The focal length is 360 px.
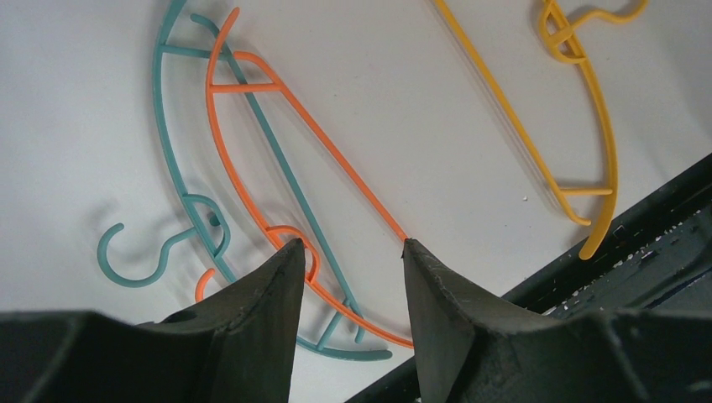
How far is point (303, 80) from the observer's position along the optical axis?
0.328m

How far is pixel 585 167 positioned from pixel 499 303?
1.106ft

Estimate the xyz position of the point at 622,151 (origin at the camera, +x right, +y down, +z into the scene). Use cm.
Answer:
(26.2, -5.1, 35.4)

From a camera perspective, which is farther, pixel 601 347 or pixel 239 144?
pixel 239 144

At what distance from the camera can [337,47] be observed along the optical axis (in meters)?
0.327

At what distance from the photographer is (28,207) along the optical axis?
32.5 centimetres

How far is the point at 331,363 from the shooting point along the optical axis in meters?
0.360

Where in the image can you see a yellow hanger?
[612, 160]

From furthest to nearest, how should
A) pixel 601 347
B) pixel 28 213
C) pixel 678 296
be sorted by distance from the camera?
pixel 678 296
pixel 28 213
pixel 601 347

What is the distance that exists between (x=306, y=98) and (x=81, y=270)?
0.869 feet

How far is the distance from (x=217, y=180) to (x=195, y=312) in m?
0.277

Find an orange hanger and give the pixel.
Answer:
(243, 87)

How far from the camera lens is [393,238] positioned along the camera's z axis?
35.0cm

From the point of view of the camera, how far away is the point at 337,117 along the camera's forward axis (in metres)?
0.334

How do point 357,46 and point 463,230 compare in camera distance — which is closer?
point 357,46

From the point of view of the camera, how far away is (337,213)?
344mm

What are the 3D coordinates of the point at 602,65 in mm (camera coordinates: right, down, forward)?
(235, -132, 343)

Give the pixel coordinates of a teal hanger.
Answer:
[185,52]

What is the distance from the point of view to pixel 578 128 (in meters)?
0.348

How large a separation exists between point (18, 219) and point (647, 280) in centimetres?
61.2
